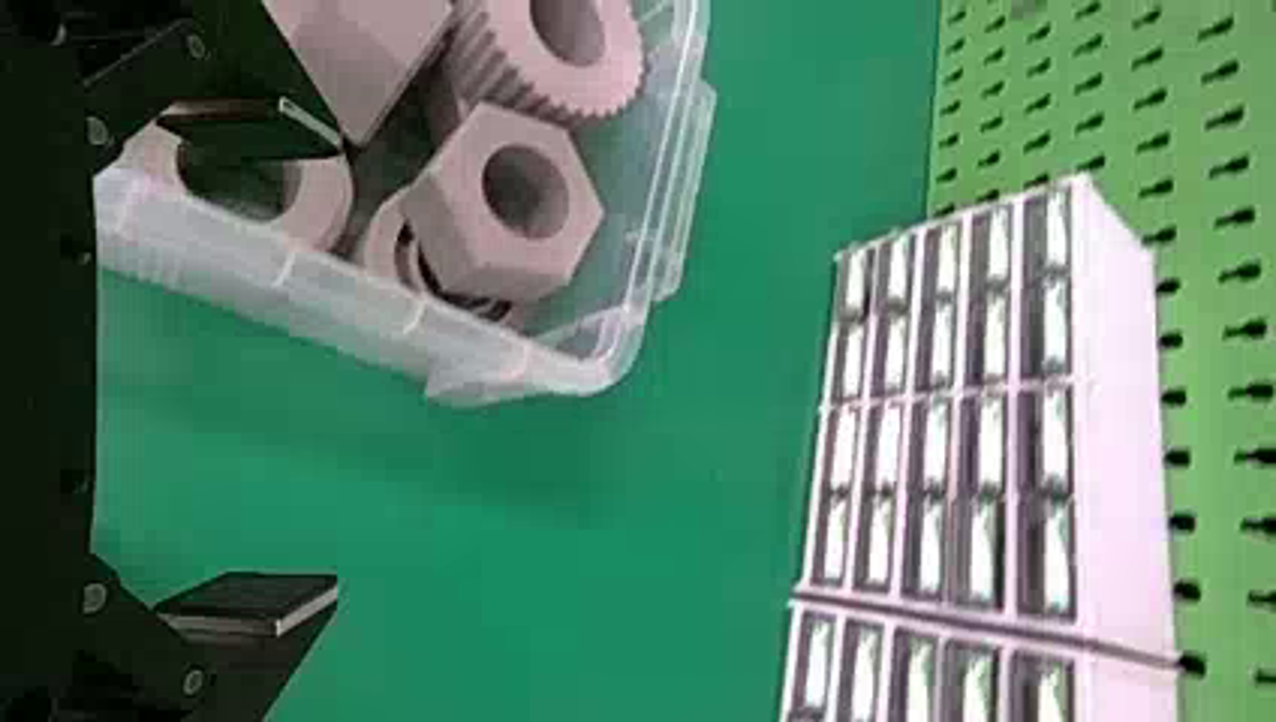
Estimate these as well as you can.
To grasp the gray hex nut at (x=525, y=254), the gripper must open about 85 millimeters.
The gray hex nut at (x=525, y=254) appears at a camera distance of 322 millimeters.
